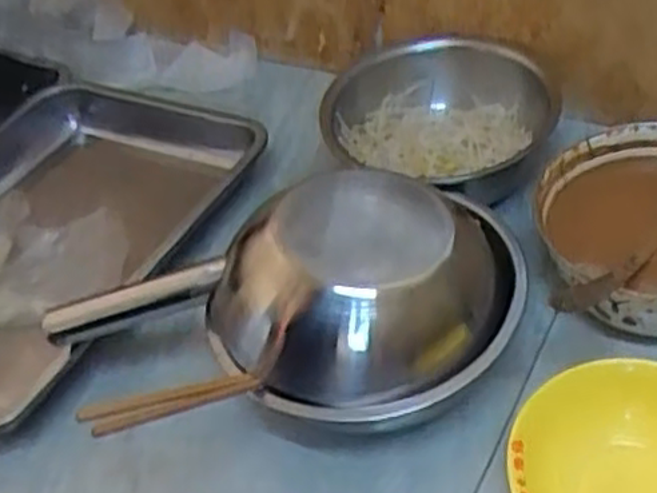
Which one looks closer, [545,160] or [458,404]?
[458,404]

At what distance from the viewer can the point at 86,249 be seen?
880 millimetres

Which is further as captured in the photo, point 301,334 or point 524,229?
point 524,229

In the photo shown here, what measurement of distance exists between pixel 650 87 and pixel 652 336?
0.914 ft

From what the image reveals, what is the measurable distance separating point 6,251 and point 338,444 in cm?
38.1

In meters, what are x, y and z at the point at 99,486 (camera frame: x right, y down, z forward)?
(-0.167, 0.179, 0.685)

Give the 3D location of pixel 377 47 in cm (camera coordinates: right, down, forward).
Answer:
(5.4, -21.5, 93.6)

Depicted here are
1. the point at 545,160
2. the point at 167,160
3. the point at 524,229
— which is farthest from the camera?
the point at 167,160

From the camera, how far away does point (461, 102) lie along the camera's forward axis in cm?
87.9

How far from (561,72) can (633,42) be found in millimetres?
79

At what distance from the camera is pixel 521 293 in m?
0.667

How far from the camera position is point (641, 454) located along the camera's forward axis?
22.26 inches

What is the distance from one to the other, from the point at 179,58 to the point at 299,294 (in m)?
0.543

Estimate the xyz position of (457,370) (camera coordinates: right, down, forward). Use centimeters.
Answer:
(8.9, 8.6, 58.9)

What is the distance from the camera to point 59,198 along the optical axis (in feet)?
3.388

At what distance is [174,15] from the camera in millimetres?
1064

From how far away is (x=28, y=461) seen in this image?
70.2 centimetres

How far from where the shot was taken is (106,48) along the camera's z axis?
110.4cm

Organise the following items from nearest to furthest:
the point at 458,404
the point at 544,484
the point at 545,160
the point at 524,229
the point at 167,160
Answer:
the point at 544,484 < the point at 458,404 < the point at 545,160 < the point at 524,229 < the point at 167,160

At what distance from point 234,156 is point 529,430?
43.8 cm

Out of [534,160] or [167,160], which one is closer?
[534,160]

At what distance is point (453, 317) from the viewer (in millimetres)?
620

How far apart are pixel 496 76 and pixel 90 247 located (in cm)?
42.8
